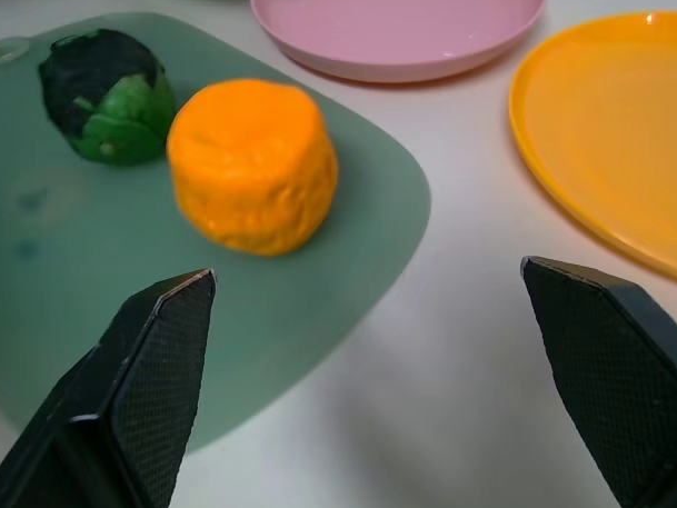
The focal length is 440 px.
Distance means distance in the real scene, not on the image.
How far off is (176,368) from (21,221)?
19.5 centimetres

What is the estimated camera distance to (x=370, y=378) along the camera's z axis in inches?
6.60

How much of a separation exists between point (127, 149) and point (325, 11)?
7.75 inches

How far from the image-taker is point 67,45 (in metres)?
0.202

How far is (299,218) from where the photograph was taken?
16.7 centimetres

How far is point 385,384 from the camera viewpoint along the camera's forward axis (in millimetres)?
166

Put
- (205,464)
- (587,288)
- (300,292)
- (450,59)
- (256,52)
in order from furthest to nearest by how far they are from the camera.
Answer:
(256,52) → (450,59) → (300,292) → (205,464) → (587,288)

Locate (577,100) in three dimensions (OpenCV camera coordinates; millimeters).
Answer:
(135, -87, 250)

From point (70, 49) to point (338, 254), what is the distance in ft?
0.517

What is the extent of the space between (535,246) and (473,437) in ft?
0.306

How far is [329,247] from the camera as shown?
20.1cm

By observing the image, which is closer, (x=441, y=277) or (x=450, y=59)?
(x=441, y=277)

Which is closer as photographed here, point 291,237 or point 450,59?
point 291,237

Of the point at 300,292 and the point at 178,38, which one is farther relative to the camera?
the point at 178,38

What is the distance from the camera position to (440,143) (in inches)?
9.52

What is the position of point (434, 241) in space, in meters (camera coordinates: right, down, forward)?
(0.044, -0.006, 0.204)

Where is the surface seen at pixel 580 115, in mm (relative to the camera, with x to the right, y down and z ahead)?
(133, -77, 243)

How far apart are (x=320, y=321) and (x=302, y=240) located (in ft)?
0.112

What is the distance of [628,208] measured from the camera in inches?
8.09

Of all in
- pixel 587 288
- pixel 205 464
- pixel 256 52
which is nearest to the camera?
pixel 587 288

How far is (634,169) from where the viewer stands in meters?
0.221

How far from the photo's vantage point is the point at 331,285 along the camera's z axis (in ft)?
0.623

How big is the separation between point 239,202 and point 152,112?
90 mm
